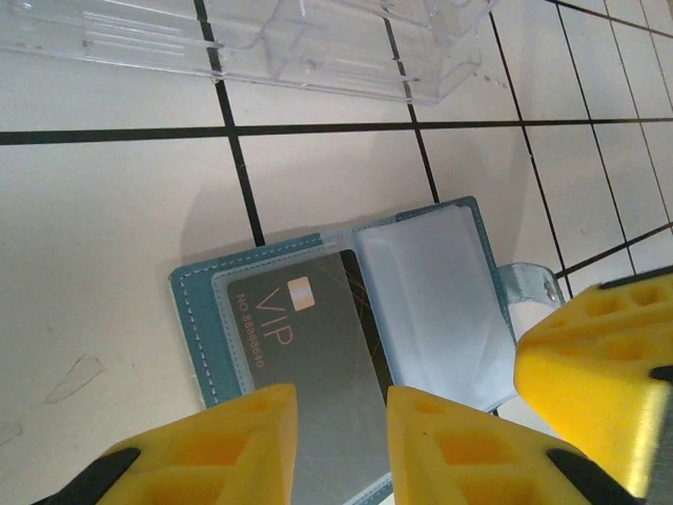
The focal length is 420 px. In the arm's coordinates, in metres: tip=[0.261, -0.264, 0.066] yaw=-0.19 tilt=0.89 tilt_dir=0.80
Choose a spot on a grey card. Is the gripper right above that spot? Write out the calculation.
Grey card: pixel (298, 315)
Where the gripper would land: (250, 391)
Offset right in the picture ≈ 0.015 m
Offset up in the picture ≈ 0.025 m
Picture right, in the arm's axes = (cos(yaw), sin(yaw)) = (cos(-0.19), sin(-0.19)) = (0.982, -0.189)
Picture up, in the arm's axes = (-sin(yaw), cos(yaw)) = (0.189, 0.982)
Move = offset right × picture right + offset up × picture up = 0.015 × (0.982, -0.189) + 0.025 × (0.189, 0.982) = (0.019, 0.022) m
Target = tip + move = (0.261, -0.264) + (0.019, 0.022) = (0.280, -0.242) m
Distance to move = √(0.019² + 0.022²) = 0.029 m
Lined up (within 0.02 m)? 0.029 ≥ 0.02, so no
